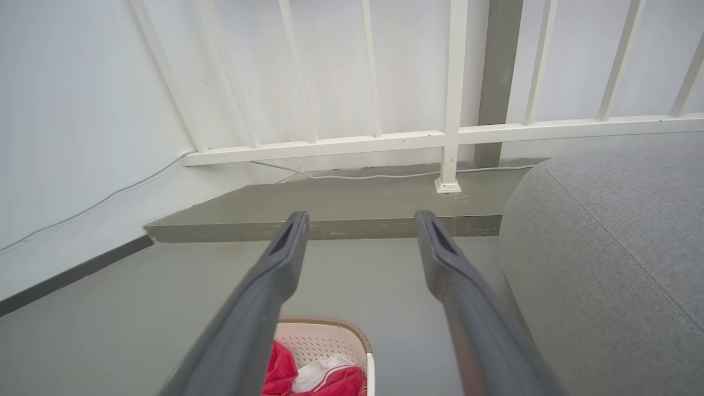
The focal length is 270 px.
Can the camera see the basket right now?
Answer:
yes
